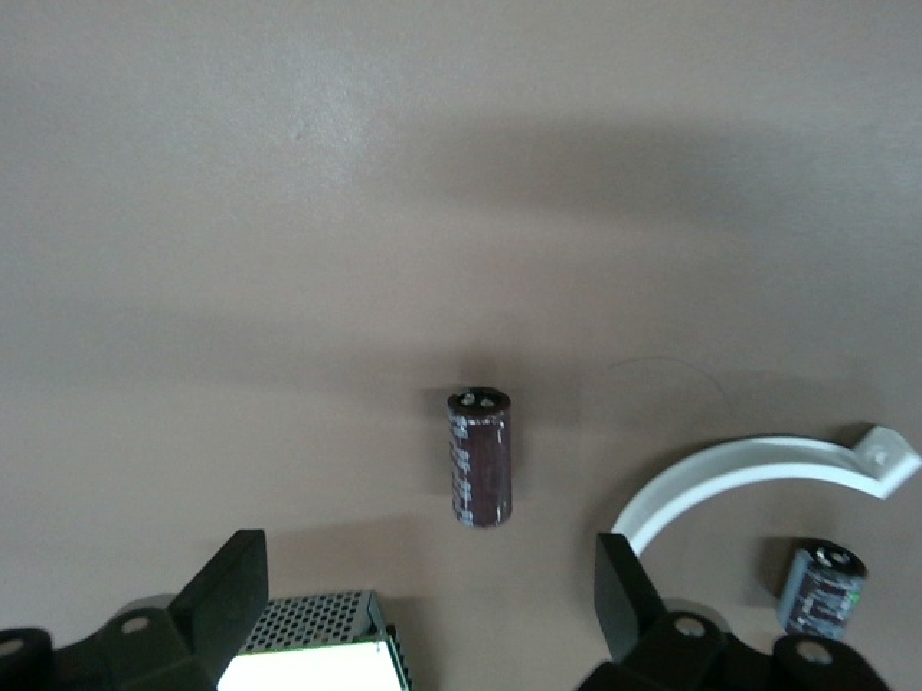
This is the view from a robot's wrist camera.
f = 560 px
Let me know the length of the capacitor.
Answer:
~0.067 m
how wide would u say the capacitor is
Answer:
~0.027 m
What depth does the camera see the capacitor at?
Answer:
~0.254 m
